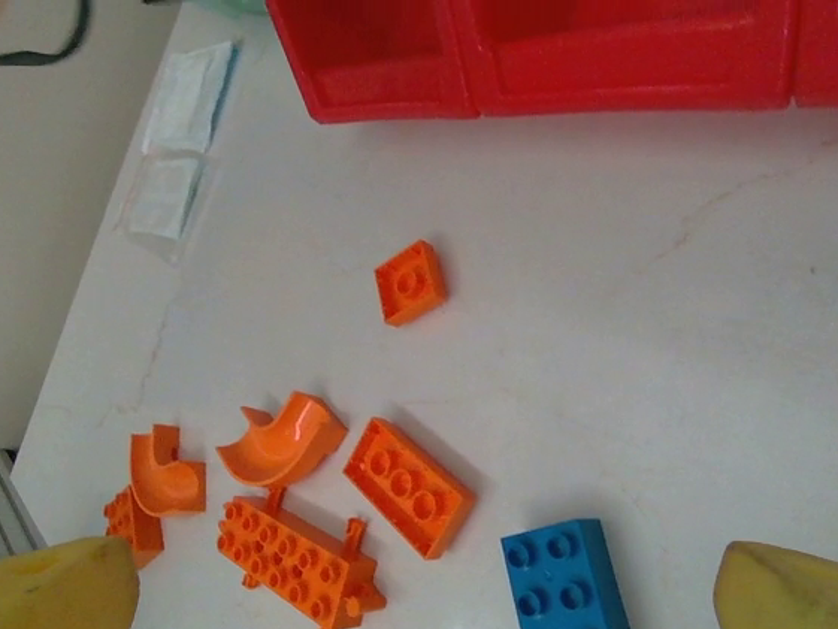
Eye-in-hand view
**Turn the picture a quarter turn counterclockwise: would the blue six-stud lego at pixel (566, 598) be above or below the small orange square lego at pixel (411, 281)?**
above

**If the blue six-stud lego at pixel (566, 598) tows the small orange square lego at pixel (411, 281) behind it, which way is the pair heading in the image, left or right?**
right

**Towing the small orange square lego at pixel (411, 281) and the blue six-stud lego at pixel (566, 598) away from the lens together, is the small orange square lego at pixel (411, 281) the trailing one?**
no

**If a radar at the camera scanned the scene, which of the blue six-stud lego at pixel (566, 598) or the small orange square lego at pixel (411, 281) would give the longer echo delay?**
the small orange square lego

